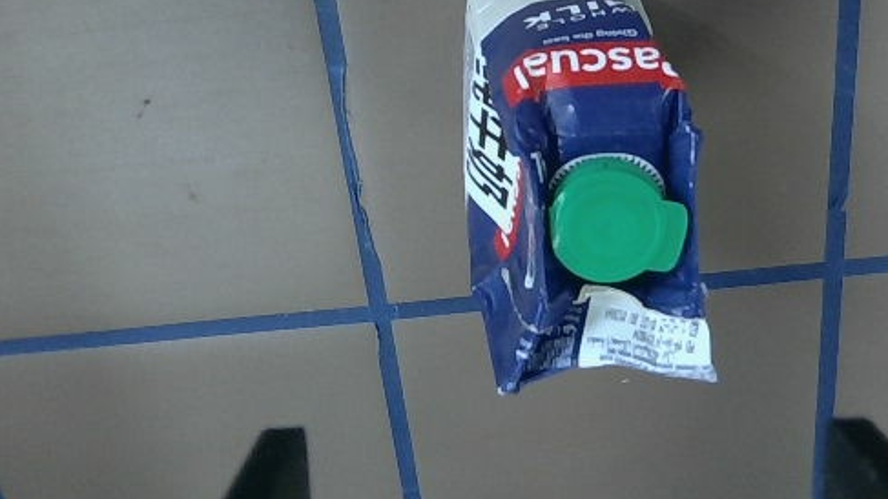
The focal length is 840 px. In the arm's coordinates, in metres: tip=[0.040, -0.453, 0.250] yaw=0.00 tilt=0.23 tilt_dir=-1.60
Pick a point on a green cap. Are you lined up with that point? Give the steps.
Green cap: pixel (617, 228)
Spot straight below the gripper: (546, 288)
Offset right in the image ≈ 0.018 m
Offset up in the image ≈ 0.016 m
Image right, in the arm's axes = (cos(yaw), sin(yaw)) = (cos(0.00), sin(0.00)) = (1.000, 0.000)
Image up, in the arm's axes = (-sin(yaw), cos(yaw)) = (0.000, 1.000)
Move = offset right * image right + offset up * image up = 0.018 * (1.000, 0.000) + 0.016 * (0.000, 1.000) = (0.018, 0.016) m
Goal = tip + move = (0.040, -0.453) + (0.018, 0.016) = (0.058, -0.437) m
Length of the move = sqrt(0.018^2 + 0.016^2) = 0.024 m
Lined up (within 0.02 m)? 0.024 >= 0.02, so no
